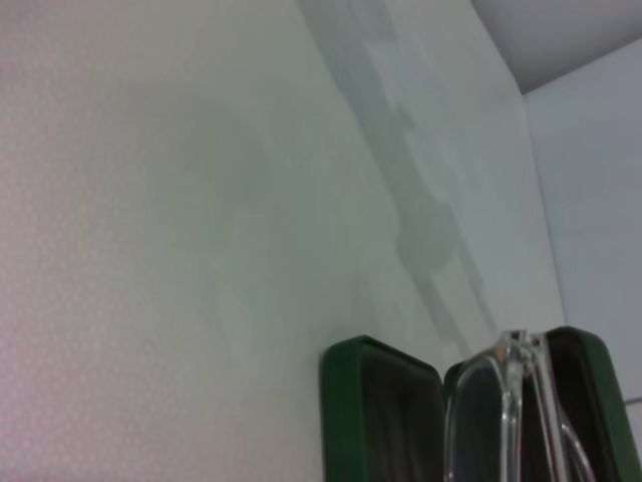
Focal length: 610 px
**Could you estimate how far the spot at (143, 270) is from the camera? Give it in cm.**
17.3 centimeters

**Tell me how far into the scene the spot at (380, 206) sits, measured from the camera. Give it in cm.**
31.0 centimeters

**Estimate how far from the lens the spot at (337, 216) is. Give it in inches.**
10.7 inches

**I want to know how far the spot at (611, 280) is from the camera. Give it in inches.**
21.0 inches

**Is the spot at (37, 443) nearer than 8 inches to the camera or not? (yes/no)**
yes

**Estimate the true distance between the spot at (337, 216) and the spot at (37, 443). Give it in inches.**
6.4 inches

